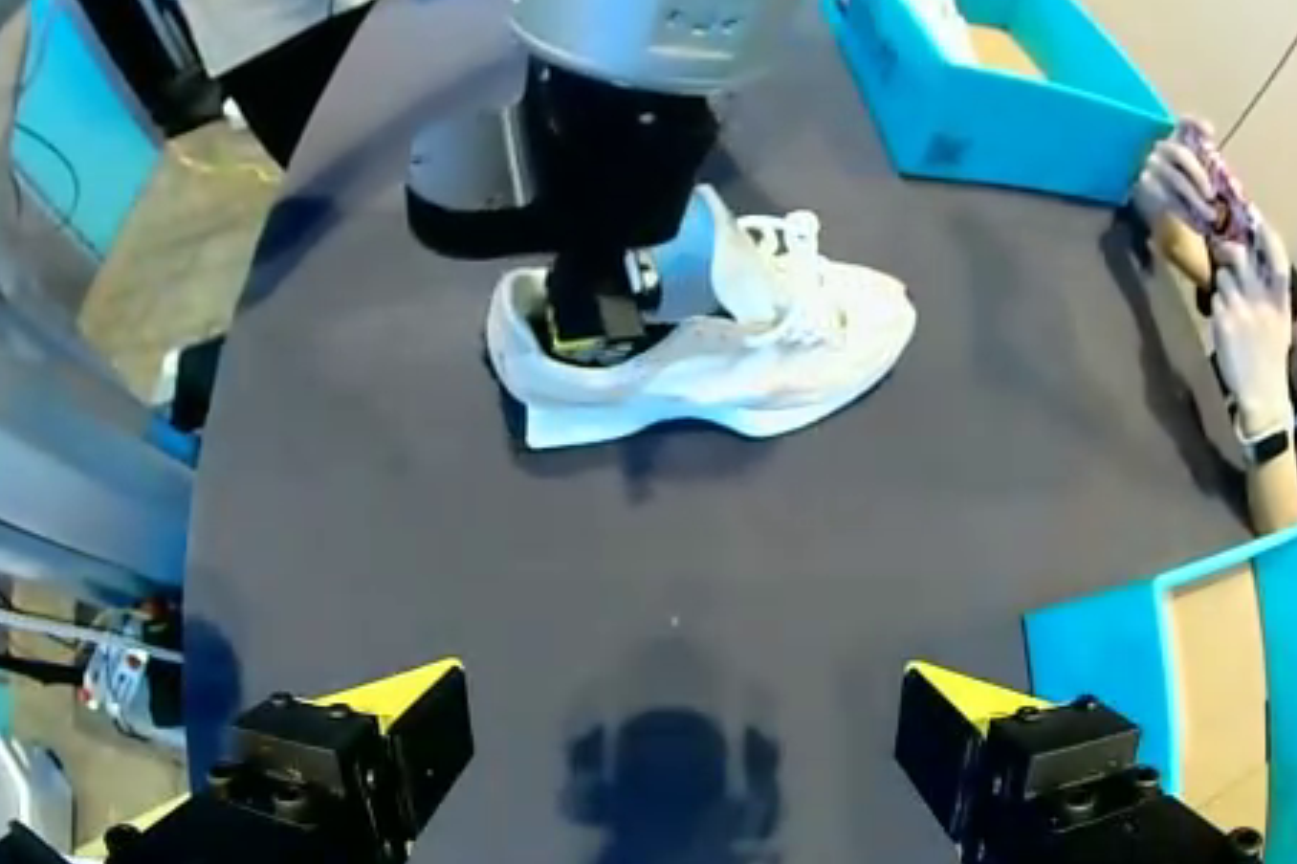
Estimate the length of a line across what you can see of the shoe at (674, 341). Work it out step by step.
Real size ≈ 22.9 cm
Endpoints: (526, 409), (845, 265)
Size in the image = √((845 − 526)² + (409 − 265)²) = 350 px
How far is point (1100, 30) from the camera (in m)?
0.453
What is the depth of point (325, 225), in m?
0.482
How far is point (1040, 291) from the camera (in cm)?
47.1
